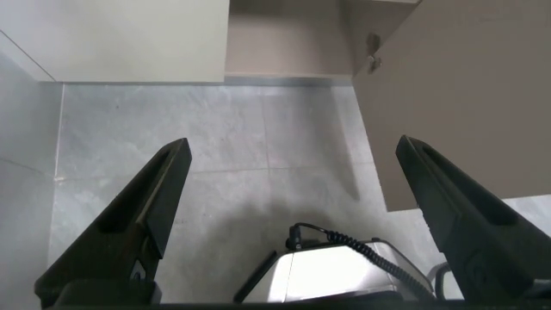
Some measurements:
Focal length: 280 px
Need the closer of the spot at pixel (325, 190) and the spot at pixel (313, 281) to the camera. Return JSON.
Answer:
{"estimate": "spot at pixel (313, 281)"}
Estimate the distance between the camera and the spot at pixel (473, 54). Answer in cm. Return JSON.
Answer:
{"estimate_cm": 47.9}
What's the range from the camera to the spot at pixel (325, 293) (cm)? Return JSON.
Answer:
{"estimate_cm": 52.8}
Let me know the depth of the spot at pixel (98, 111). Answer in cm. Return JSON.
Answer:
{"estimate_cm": 74.8}
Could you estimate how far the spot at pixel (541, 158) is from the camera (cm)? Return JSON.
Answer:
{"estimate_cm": 41.8}
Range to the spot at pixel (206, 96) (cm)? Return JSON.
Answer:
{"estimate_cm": 83.1}
